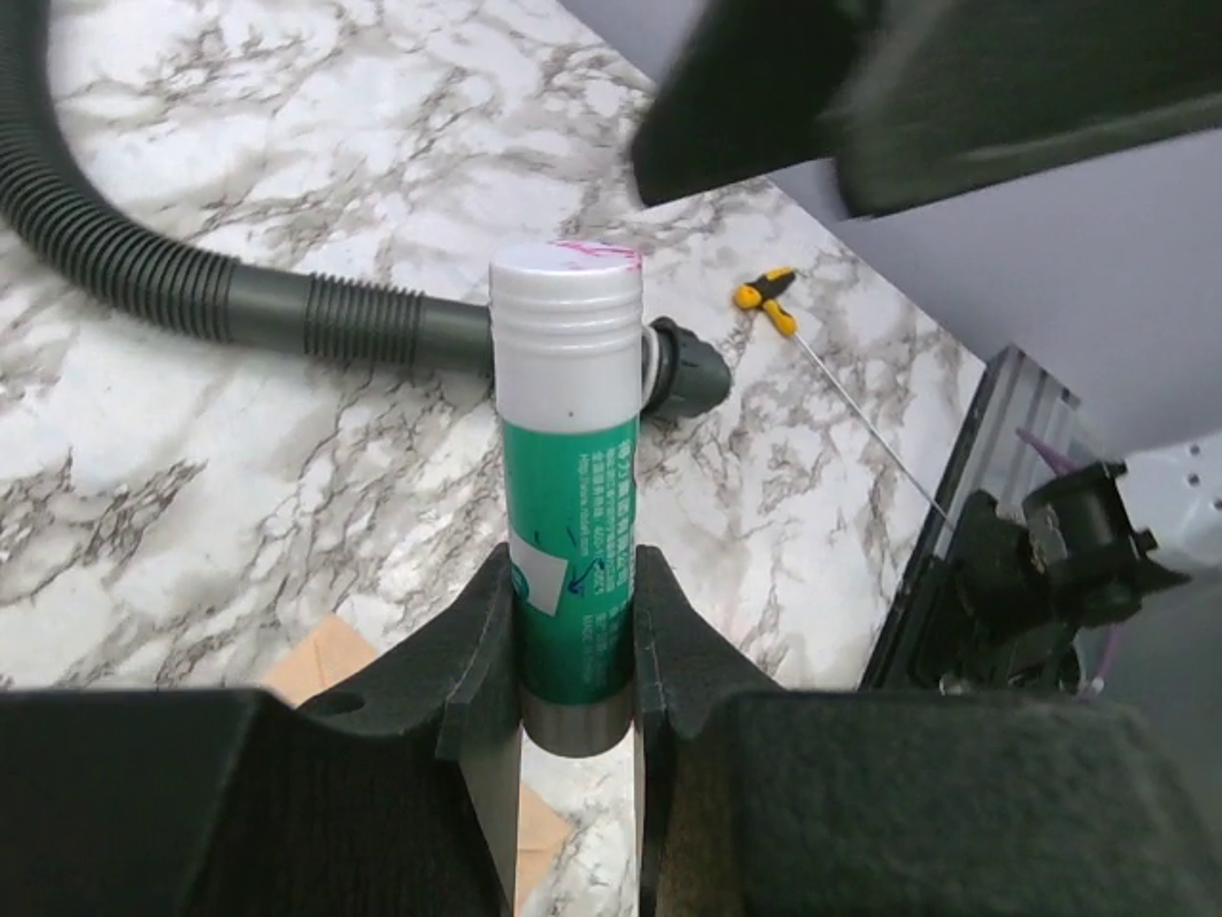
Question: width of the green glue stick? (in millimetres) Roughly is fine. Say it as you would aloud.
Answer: eighteen millimetres

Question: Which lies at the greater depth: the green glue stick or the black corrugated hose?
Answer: the black corrugated hose

